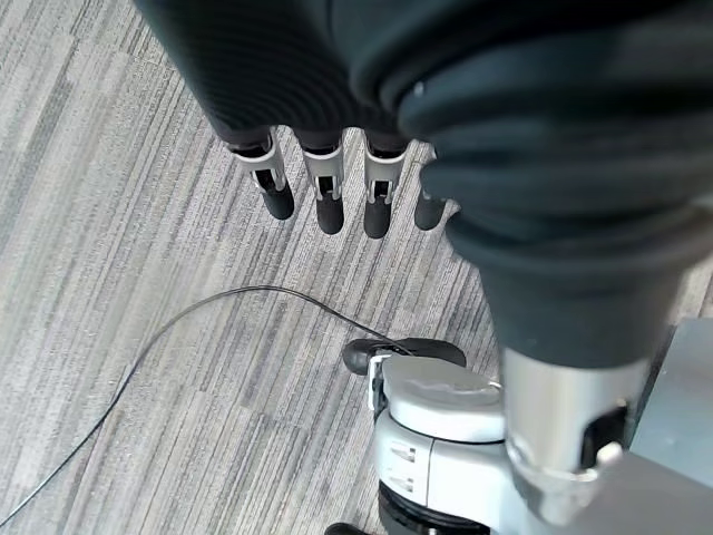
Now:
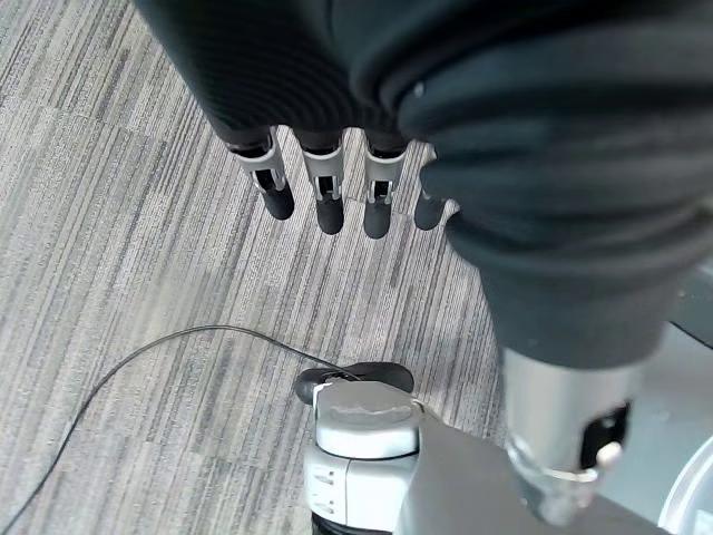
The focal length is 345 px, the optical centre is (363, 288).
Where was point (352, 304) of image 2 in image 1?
[408, 277]
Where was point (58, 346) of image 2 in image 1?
[123, 292]
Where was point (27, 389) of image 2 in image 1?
[93, 331]
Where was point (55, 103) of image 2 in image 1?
[126, 48]
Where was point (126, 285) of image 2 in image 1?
[187, 239]
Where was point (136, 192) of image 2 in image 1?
[201, 144]
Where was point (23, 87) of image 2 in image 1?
[97, 31]
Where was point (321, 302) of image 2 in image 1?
[376, 272]
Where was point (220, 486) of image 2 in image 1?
[265, 441]
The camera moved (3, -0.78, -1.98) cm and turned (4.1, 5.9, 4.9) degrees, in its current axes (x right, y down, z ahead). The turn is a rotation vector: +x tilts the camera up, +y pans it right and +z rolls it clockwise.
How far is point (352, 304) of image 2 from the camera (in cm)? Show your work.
Same point in image 1: (408, 277)
Lens distortion: small
With the camera's turn undone = (408, 277) rotated by (-4.1, -5.9, -4.9) degrees = (372, 299)
Parallax in x = 372 - 352 = 20 px
Pixels from centre = 372 - 363 = 9 px
Depth = (focal length · move right - pixels from centre · move ahead) / parallax = (345 · 3 - 9 · (-1.98)) / 20 = (1035 - (-17.82)) / 20 = 1052.82 / 20 = 52.6 cm
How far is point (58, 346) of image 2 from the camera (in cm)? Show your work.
Same point in image 1: (123, 292)
Lens distortion: small
With the camera's turn undone = (123, 292) rotated by (-4.1, -5.9, -4.9) degrees = (67, 342)
Parallax in x = 67 - 58 = 9 px, too small to triangulate
Estimated depth ≈ 47.7 cm
